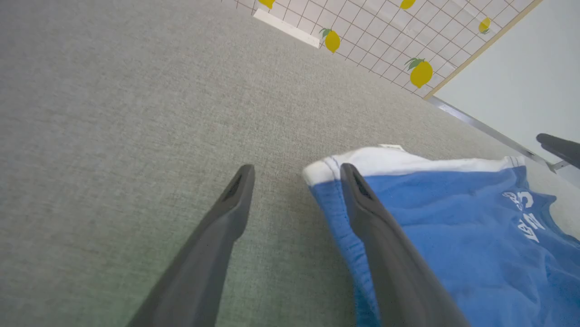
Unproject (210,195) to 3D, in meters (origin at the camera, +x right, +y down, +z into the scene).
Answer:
(-0.043, 0.022, 0.123)

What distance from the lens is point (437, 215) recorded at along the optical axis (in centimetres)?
16.2

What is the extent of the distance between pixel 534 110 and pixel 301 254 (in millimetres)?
1465

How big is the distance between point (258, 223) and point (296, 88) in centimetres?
12.5

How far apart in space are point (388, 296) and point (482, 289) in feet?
0.44

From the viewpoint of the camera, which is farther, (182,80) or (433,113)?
(433,113)

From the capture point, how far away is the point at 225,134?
14.7 centimetres

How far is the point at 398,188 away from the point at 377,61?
713 millimetres

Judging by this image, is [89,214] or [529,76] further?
[529,76]

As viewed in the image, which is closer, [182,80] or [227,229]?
[227,229]

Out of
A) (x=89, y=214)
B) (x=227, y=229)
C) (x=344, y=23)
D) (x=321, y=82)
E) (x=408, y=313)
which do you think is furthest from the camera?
(x=344, y=23)

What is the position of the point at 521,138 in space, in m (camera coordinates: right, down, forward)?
(1.247, -0.088, 1.121)

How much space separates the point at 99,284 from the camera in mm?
89

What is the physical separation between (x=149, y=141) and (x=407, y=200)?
0.578 ft

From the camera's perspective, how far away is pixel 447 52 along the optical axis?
0.69 meters

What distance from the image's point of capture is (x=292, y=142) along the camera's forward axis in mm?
162

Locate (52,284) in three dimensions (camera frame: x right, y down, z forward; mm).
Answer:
(-96, 53, 84)

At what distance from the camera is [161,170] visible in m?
0.12

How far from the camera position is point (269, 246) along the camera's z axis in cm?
12.0

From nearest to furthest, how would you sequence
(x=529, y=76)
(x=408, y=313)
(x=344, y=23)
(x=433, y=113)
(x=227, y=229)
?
(x=408, y=313)
(x=227, y=229)
(x=433, y=113)
(x=344, y=23)
(x=529, y=76)

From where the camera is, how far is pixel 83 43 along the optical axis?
0.15 m

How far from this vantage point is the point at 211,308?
6.3 centimetres

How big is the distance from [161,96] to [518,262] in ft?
0.96
